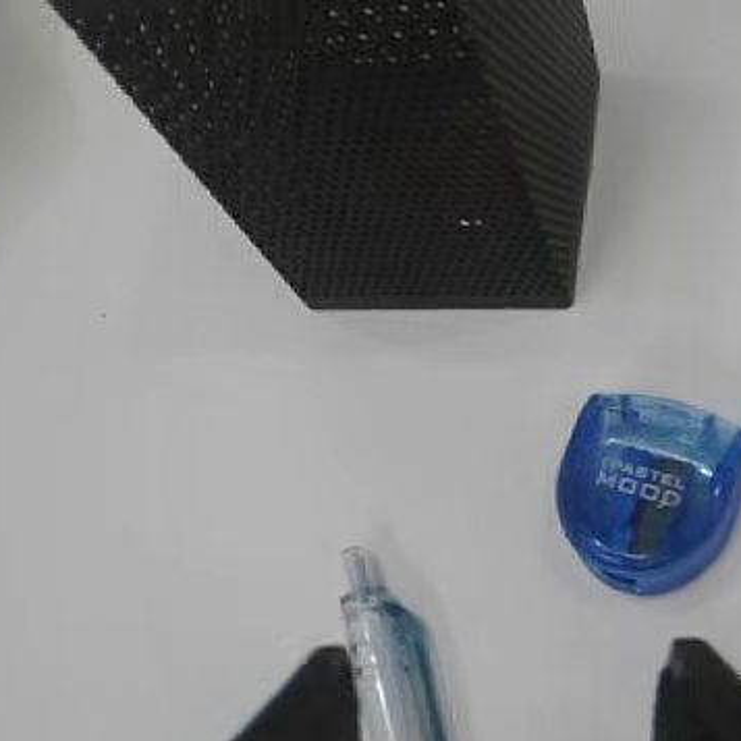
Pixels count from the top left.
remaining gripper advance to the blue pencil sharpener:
9 cm.
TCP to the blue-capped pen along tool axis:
7 cm.
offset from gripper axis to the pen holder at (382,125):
Left 2 cm, up 5 cm.
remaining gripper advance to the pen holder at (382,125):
10 cm.
